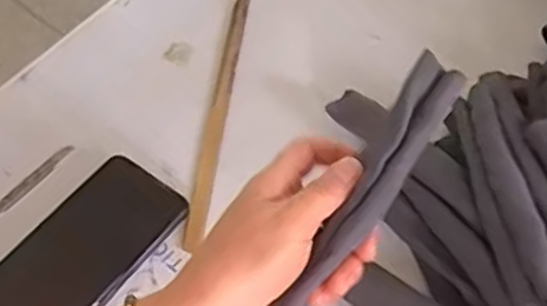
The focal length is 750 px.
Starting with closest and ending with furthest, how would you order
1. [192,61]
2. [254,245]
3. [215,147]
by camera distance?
[254,245], [215,147], [192,61]

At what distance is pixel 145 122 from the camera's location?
23.85 inches

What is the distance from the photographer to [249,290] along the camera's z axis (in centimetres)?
38.4

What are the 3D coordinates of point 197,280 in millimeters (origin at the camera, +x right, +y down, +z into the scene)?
(-39, 66, 382)

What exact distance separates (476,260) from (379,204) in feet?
0.356

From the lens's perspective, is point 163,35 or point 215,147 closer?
point 215,147

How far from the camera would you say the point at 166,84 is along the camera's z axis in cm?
62.6

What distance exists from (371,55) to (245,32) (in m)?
0.110

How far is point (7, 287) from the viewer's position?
0.533 m

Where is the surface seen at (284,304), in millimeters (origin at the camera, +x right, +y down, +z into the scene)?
(6, 81, 399)

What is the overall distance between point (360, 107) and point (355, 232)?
18.8 cm

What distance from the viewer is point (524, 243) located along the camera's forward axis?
0.463 meters

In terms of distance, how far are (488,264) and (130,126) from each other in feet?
0.970

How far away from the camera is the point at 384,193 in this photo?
415 mm

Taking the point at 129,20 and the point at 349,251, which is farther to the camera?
the point at 129,20

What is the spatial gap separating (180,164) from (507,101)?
0.251m

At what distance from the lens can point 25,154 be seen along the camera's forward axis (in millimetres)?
588

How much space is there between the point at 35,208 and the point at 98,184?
0.162 ft

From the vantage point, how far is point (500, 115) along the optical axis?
0.539 m

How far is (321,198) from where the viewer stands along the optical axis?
16.17 inches

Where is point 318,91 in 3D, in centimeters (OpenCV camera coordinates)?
(3.8, -5.1, 62.2)

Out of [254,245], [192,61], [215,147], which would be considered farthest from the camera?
[192,61]

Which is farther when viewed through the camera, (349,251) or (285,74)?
(285,74)
